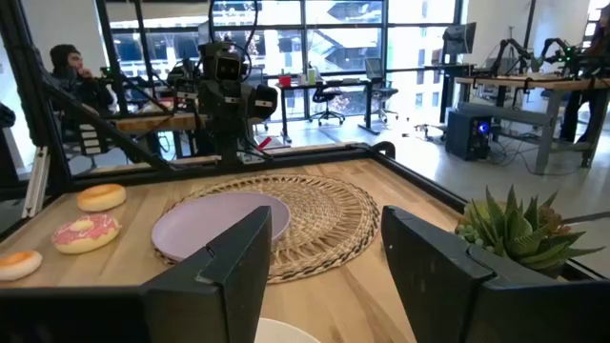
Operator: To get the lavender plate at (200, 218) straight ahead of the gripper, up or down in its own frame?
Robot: Move the gripper down.
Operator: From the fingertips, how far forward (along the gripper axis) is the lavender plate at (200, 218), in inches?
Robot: Roughly 13.6 inches.
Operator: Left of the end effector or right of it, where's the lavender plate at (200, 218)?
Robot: It's left for the lavender plate at (200, 218).
